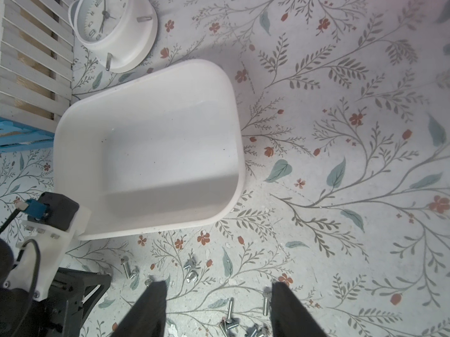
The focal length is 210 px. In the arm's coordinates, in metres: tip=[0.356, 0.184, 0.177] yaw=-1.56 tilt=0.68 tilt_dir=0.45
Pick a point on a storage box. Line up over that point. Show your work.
Storage box: at (165, 146)
Where the gripper would land: (263, 240)
Error right in the image ≈ -0.131 m
Error up in the image ≈ 0.114 m
Image right, in the arm's axes = (cos(yaw), sin(yaw)) = (cos(-1.56), sin(-1.56)) = (0.011, -1.000)
Image up, in the arm's axes = (-sin(yaw), cos(yaw)) = (1.000, 0.011)
Move = error right · image right + error up · image up = -0.131 · (0.011, -1.000) + 0.114 · (1.000, 0.011) = (0.113, 0.132) m
Goal = tip + move = (0.356, 0.184) + (0.113, 0.132) = (0.469, 0.316) m
Distance to move = √(0.113² + 0.132²) = 0.174 m
Already lined up (within 0.02 m)? 0.174 ≥ 0.02, so no
